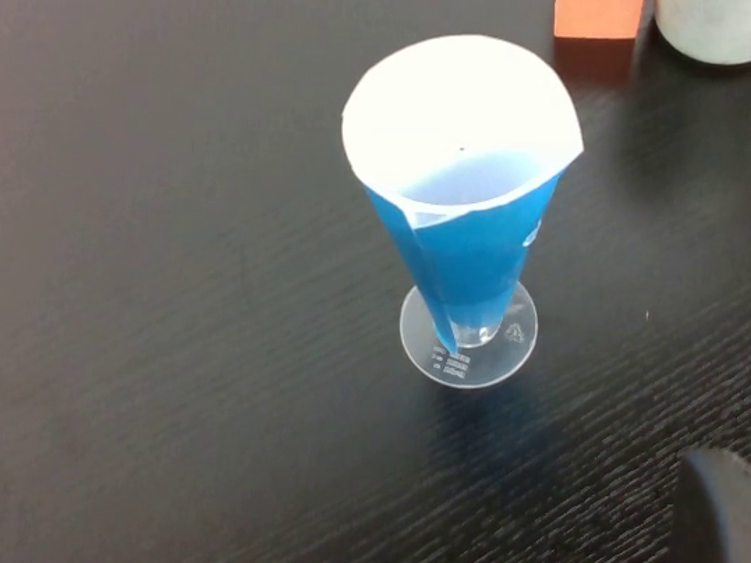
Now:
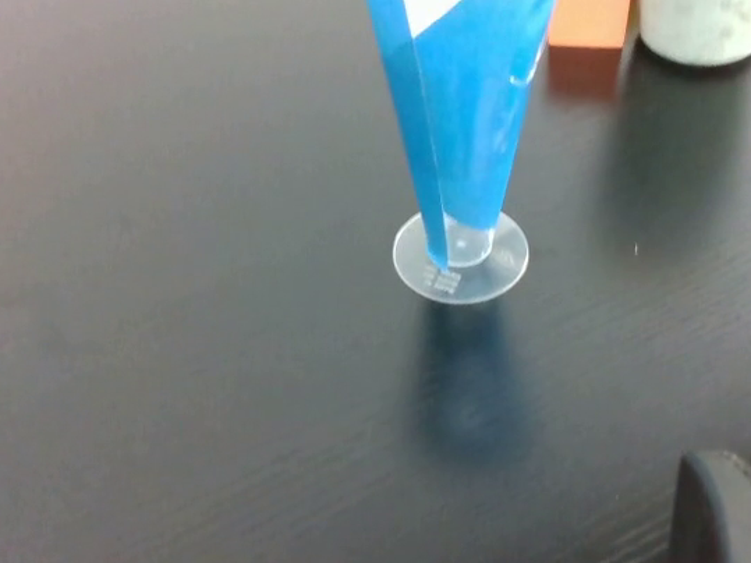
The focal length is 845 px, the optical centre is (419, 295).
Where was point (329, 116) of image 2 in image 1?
[323, 144]
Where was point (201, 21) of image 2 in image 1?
[175, 12]
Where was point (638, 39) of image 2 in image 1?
[654, 28]
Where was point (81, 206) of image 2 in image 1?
[75, 275]
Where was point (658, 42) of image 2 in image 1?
[680, 43]
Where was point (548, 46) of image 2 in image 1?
[556, 38]
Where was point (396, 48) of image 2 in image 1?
[397, 230]
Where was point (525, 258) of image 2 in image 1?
[535, 330]
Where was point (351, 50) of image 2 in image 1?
[342, 50]
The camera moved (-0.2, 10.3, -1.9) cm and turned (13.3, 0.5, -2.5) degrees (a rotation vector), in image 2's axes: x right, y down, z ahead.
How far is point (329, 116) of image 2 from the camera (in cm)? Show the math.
Same point in image 1: (323, 144)
Lens distortion: small
Corrected for the turn = (323, 144) rotated by (-13.3, -0.5, 2.5) degrees = (319, 338)
Disparity in y = 338 − 116 = 222 px
Pixels from centre = 338 − 295 = 43 px
Depth = (focal length × move down − pixels from centre × move ahead) / disparity = (845 × 10.3 − 43 × (-1.9)) / 222 = (8703.5 − (-81.7)) / 222 = 8785.2 / 222 = 39.6 cm
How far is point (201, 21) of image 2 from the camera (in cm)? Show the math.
Same point in image 1: (175, 12)
Lens distortion: small
Corrected for the turn = (175, 12) rotated by (-13.3, -0.5, 2.5) degrees = (187, 208)
Disparity in y = 208 − 21 = 187 px
Pixels from centre = 208 − 295 = -87 px
Depth = (focal length × move down − pixels from centre × move ahead) / disparity = (845 × 10.3 − (-87) × (-1.9)) / 187 = (8703.5 − 165.3) / 187 = 8538.2 / 187 = 45.7 cm
